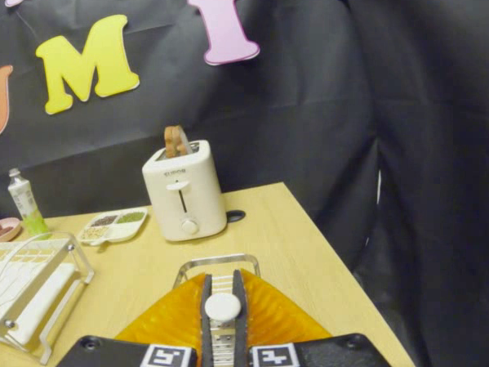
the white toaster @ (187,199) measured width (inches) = 4.6
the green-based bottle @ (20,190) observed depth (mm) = 488
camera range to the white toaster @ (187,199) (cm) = 41.0
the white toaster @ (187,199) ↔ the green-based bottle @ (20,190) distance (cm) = 44.2
